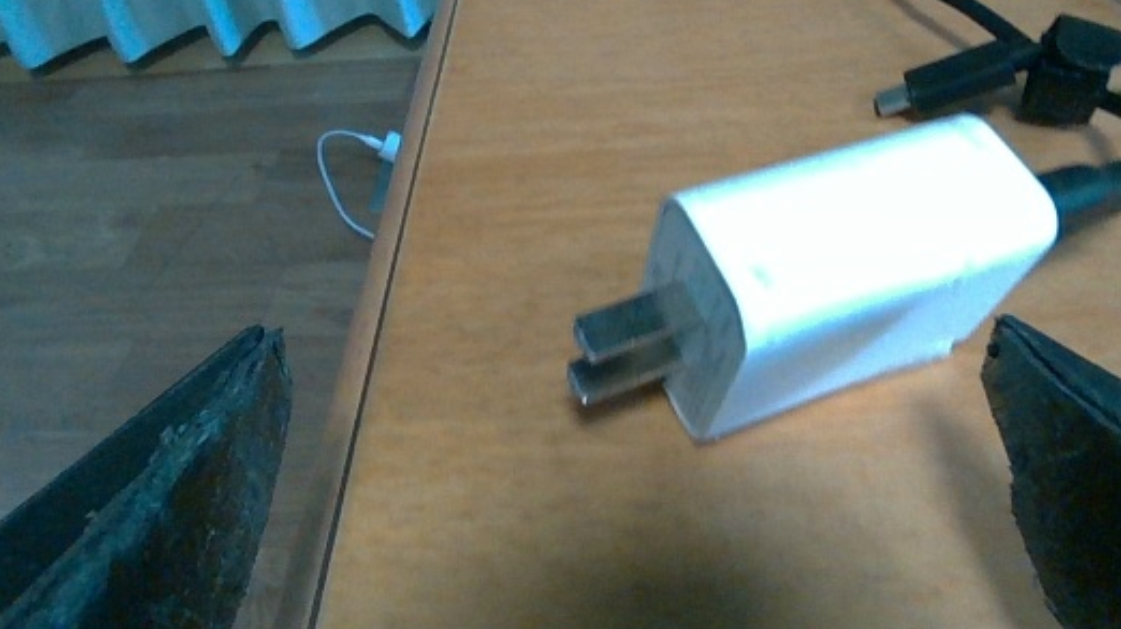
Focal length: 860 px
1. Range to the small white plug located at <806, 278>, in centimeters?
10.5 cm
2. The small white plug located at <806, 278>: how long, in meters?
0.068 m
